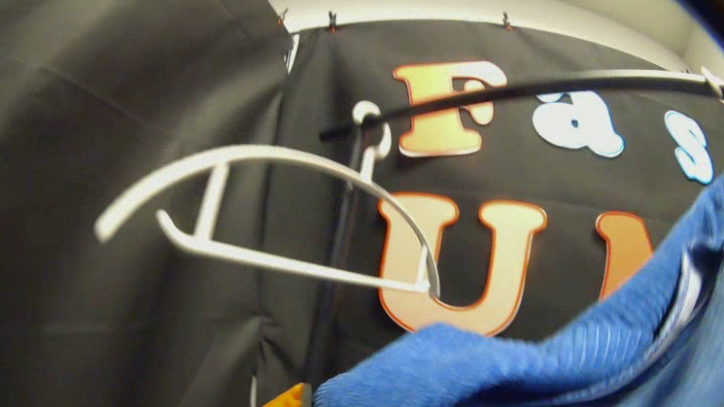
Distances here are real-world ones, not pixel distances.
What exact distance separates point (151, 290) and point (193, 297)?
0.098 metres

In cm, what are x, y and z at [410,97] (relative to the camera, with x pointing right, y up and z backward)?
(12.4, 29.7, -72.1)

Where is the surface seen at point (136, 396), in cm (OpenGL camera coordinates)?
(-37.1, -35.9, -31.7)

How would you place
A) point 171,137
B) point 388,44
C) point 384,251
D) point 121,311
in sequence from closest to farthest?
point 121,311
point 171,137
point 384,251
point 388,44

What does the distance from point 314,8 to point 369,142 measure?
39.80 inches

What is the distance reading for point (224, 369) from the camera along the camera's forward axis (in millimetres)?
493

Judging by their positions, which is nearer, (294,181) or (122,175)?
(122,175)

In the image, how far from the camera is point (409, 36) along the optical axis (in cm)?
82.7

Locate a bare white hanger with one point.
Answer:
[263,217]

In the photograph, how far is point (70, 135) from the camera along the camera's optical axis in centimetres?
27.7

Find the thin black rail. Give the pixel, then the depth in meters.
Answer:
[536, 90], 0.200 meters

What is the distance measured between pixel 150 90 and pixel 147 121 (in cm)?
6.8

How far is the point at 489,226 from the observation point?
0.552 m

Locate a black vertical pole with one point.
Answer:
(326, 321)

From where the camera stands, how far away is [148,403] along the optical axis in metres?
0.333

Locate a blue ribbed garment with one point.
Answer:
(536, 372)

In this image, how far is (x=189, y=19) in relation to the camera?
476mm

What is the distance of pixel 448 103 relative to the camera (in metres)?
0.254

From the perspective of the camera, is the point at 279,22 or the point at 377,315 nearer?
the point at 377,315

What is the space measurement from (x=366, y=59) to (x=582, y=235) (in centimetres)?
74.9

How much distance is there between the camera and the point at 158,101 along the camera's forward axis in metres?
0.439
